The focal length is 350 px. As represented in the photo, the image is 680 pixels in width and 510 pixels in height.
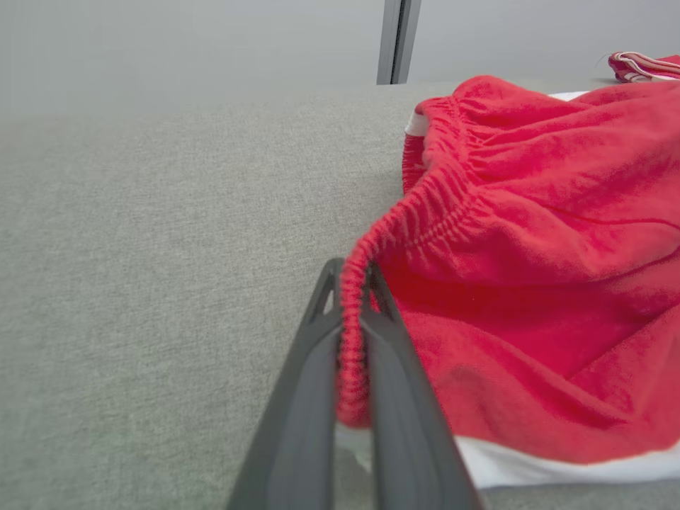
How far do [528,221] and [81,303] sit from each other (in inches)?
7.99

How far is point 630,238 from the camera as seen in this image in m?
0.13

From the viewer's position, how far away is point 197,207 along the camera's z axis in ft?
0.71

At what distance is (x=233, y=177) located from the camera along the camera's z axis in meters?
0.24

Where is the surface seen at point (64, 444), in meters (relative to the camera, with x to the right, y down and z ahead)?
(-0.104, 0.071, 0.134)

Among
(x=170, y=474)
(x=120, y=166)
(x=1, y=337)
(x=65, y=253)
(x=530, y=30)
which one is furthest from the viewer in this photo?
(x=530, y=30)

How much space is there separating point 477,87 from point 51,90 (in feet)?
2.23

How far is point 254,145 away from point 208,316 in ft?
0.49

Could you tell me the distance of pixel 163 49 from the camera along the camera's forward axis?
0.55 meters

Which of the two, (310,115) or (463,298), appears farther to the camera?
(310,115)

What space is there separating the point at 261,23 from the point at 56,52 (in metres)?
0.31

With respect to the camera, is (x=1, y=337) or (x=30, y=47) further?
(x=30, y=47)

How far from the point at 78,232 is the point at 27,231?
0.03m

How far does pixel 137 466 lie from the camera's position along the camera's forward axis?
13.1 cm

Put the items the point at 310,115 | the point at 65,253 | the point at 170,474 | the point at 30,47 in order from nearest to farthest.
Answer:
the point at 170,474, the point at 65,253, the point at 310,115, the point at 30,47

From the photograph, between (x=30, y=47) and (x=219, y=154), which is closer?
(x=219, y=154)

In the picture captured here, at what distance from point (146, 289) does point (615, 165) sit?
218 mm

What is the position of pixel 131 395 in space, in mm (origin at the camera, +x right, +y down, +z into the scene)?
(-84, 57, 145)

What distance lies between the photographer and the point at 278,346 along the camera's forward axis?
0.517 ft

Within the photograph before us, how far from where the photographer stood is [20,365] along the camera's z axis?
15.2 cm

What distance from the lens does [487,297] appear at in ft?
0.46

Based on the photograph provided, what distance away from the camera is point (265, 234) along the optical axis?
7.86 inches

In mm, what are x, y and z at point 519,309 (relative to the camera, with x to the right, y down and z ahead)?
(75, 23, 143)
